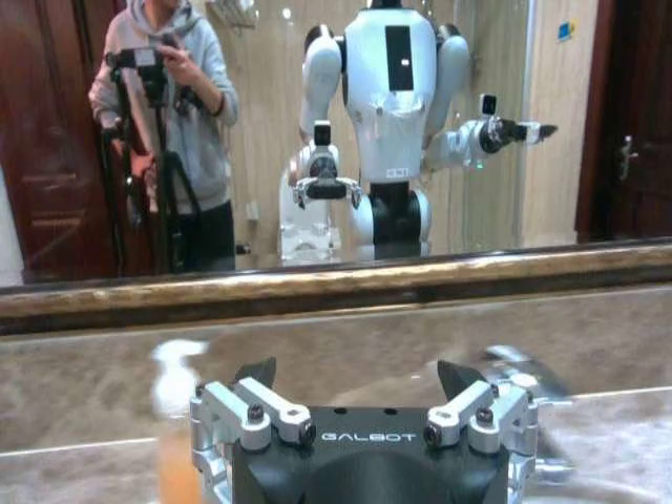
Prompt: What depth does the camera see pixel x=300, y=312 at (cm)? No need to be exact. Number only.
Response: 33

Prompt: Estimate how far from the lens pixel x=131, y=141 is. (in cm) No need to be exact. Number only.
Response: 127

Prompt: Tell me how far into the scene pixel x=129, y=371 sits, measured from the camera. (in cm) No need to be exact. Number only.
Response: 34

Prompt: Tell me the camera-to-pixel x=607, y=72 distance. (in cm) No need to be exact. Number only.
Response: 133

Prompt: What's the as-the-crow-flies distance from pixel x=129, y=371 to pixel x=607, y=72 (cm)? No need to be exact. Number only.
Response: 171

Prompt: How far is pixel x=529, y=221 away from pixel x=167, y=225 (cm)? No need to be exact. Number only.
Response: 172

